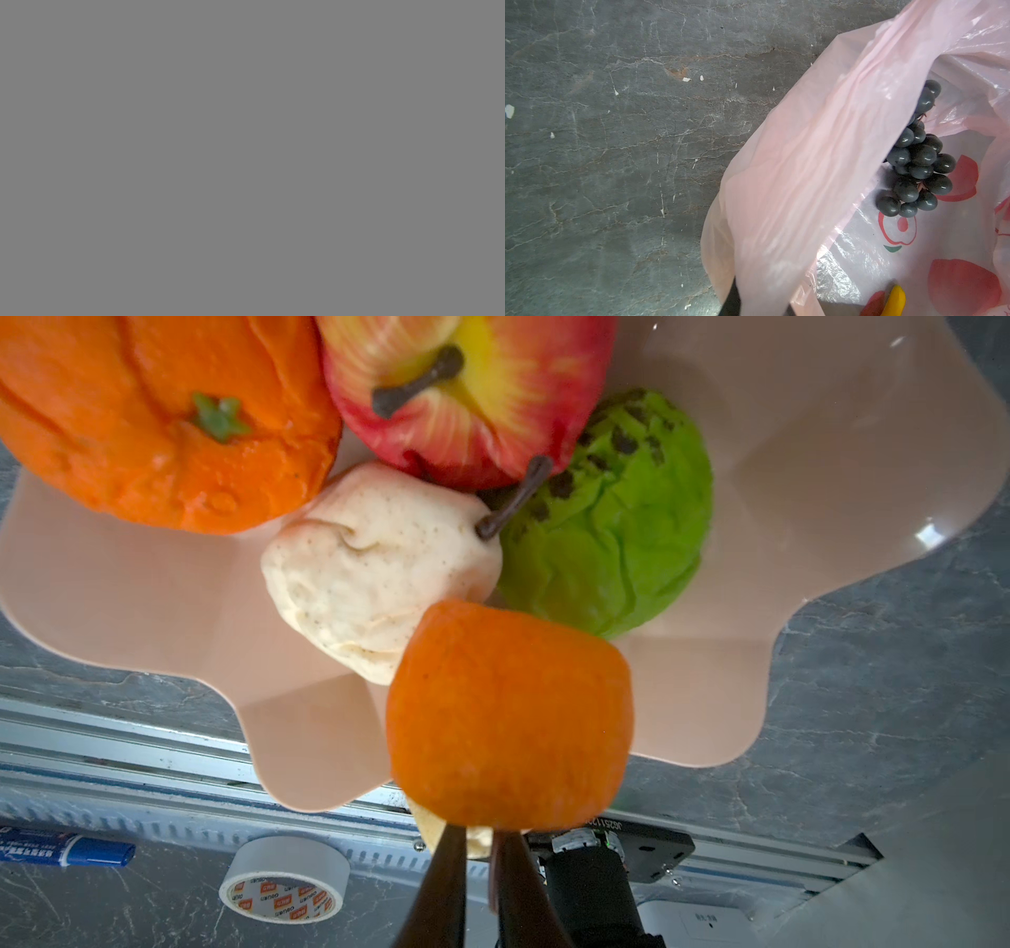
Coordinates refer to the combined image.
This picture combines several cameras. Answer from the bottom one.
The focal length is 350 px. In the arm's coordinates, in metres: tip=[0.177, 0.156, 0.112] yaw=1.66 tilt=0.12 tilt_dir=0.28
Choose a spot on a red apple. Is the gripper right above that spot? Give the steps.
Red apple: pixel (469, 387)
Spot straight below the gripper: (473, 616)
Error right in the image: about -0.001 m
Error up in the image: about 0.093 m
Image right, in the arm's axes = (cos(yaw), sin(yaw)) = (cos(1.66), sin(1.66)) = (-0.089, 0.996)
Image up, in the arm's axes = (-sin(yaw), cos(yaw)) = (-0.996, -0.089)
Move = error right * image right + error up * image up = -0.001 * (-0.089, 0.996) + 0.093 * (-0.996, -0.089) = (-0.093, -0.009) m
Target = tip + move = (0.177, 0.156) + (-0.093, -0.009) = (0.084, 0.147) m
Length of the move = sqrt((-0.093)^2 + (-0.009)^2) = 0.093 m
Lined up (within 0.02 m)? 0.093 >= 0.02, so no
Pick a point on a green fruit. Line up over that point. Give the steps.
Green fruit: pixel (617, 524)
Spot straight below the gripper: (473, 616)
Error right in the image: about 0.036 m
Error up in the image: about 0.066 m
Image right, in the arm's axes = (cos(yaw), sin(yaw)) = (cos(1.66), sin(1.66)) = (-0.089, 0.996)
Image up, in the arm's axes = (-sin(yaw), cos(yaw)) = (-0.996, -0.089)
Move = error right * image right + error up * image up = 0.036 * (-0.089, 0.996) + 0.066 * (-0.996, -0.089) = (-0.069, 0.030) m
Target = tip + move = (0.177, 0.156) + (-0.069, 0.030) = (0.108, 0.186) m
Length of the move = sqrt((-0.069)^2 + 0.030^2) = 0.075 m
Lined up to begin with (within 0.02 m)? 0.075 >= 0.02, so no
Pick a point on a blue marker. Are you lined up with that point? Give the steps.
Blue marker: pixel (66, 849)
Spot straight below the gripper: (473, 616)
Error right in the image: about -0.291 m
Error up in the image: about -0.162 m
Image right, in the arm's axes = (cos(yaw), sin(yaw)) = (cos(1.66), sin(1.66)) = (-0.089, 0.996)
Image up, in the arm's axes = (-sin(yaw), cos(yaw)) = (-0.996, -0.089)
Move = error right * image right + error up * image up = -0.291 * (-0.089, 0.996) + (-0.162) * (-0.996, -0.089) = (0.187, -0.275) m
Target = tip + move = (0.177, 0.156) + (0.187, -0.275) = (0.364, -0.119) m
Length of the move = sqrt(0.187^2 + (-0.275)^2) = 0.333 m
Lined up (within 0.02 m)? 0.333 >= 0.02, so no
